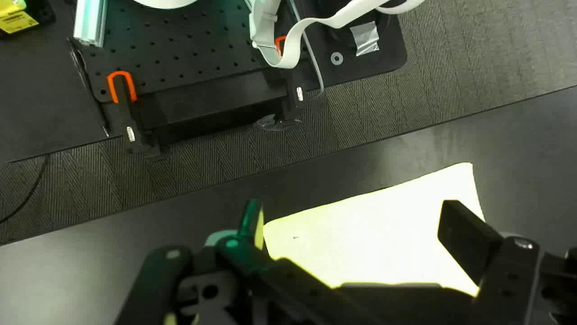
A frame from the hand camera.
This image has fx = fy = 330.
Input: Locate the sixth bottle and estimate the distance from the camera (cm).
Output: Sixth bottle not found.
